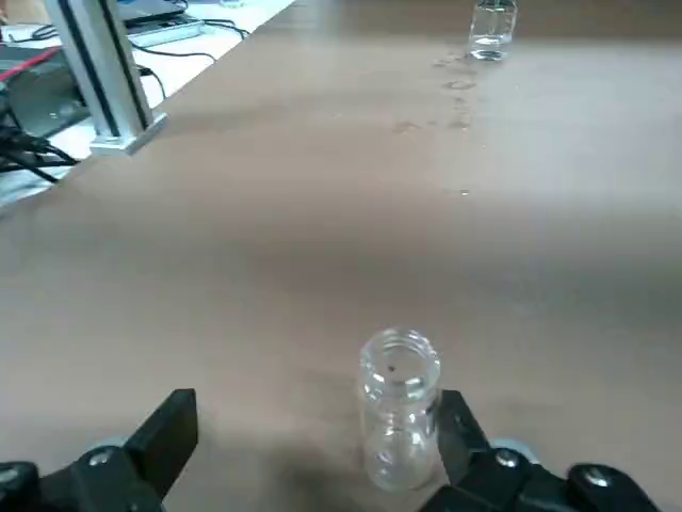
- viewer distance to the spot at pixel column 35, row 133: 41.0 centimetres
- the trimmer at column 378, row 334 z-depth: not in this picture
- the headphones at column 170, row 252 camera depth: can't see any headphones
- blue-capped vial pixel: not found
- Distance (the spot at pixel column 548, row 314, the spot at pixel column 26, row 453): 26.3 centimetres
